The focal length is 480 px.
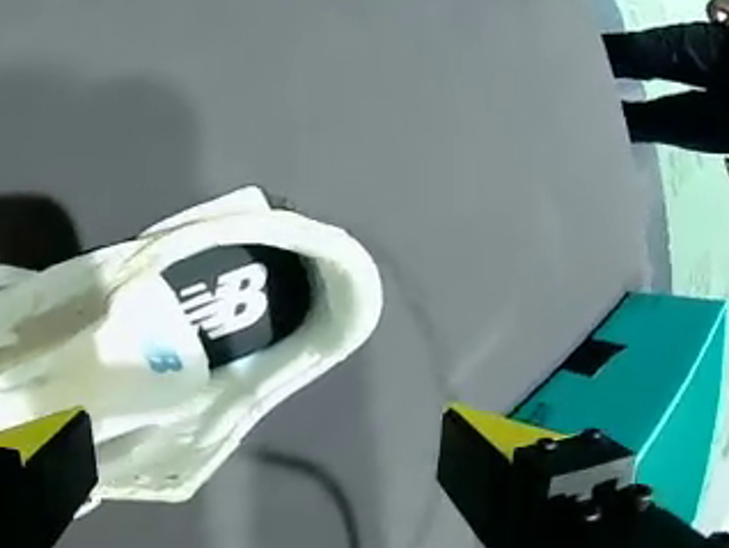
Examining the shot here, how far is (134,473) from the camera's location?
0.544 feet

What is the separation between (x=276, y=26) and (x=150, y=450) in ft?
0.835

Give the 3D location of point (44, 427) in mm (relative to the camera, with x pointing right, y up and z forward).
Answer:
(-65, -34, 82)

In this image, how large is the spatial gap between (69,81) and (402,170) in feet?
0.738

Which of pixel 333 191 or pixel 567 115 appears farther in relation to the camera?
pixel 567 115

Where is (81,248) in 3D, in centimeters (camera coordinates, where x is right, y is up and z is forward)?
(-14.9, 1.2, 22.7)

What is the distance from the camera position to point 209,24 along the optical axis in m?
0.252

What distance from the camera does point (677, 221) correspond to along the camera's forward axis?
2422 millimetres

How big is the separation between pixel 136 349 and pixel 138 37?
0.178 metres

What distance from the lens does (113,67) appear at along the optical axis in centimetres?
22.5

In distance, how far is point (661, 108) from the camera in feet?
3.841

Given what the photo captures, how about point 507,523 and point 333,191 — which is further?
point 333,191

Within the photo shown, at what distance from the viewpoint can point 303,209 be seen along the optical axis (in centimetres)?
29.8

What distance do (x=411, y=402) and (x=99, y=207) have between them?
25.9 cm

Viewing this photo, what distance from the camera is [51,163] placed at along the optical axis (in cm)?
21.3

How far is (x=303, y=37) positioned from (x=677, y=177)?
9.391 ft

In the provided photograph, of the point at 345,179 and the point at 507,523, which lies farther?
the point at 345,179

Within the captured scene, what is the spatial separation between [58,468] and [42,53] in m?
0.232

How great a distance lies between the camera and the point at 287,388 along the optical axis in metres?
0.212

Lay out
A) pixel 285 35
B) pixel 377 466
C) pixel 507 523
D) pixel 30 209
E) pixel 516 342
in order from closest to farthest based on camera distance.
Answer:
pixel 507 523, pixel 30 209, pixel 285 35, pixel 377 466, pixel 516 342

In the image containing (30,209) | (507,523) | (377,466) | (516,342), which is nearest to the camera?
(507,523)

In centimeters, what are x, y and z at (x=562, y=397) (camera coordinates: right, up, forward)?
(19.2, -11.7, 42.6)

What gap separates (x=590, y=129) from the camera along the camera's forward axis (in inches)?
18.88
